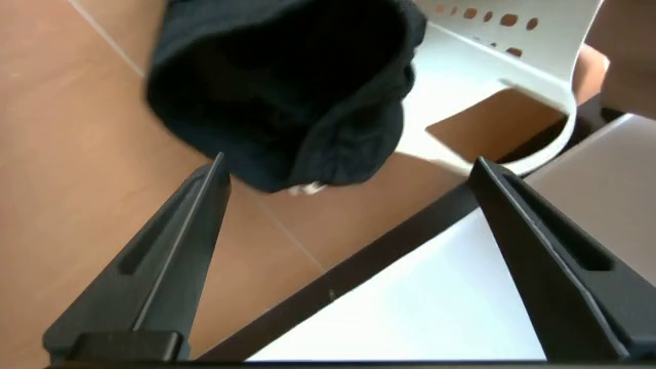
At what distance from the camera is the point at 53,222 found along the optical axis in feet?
1.860

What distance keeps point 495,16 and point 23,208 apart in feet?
2.504

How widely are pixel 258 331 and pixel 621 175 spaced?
0.853 m

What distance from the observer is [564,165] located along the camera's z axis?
73.1 centimetres

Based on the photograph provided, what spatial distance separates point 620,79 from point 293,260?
833mm

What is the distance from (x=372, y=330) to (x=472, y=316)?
20.0cm

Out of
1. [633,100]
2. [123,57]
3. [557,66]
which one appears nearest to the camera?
[557,66]

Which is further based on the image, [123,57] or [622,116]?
[622,116]

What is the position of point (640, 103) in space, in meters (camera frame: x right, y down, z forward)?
(0.678, -0.177, 0.700)

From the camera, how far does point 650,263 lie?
1.729 ft

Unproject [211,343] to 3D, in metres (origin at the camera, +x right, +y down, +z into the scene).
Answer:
(-0.283, 0.396, 0.816)

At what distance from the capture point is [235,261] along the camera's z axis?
28.47 inches

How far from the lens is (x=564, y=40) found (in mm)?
331

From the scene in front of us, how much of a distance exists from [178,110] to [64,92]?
35.5 cm

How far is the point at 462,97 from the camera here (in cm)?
35.9

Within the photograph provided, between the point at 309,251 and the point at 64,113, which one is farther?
the point at 309,251

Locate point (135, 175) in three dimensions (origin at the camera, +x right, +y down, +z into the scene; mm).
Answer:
(-335, -16, 579)

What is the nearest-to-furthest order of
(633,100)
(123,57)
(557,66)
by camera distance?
(557,66), (123,57), (633,100)

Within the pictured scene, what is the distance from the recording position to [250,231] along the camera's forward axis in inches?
27.41

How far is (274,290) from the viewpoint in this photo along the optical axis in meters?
0.792

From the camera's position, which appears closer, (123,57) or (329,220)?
(123,57)

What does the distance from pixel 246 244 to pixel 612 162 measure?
79.3 centimetres

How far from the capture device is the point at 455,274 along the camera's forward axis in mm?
683
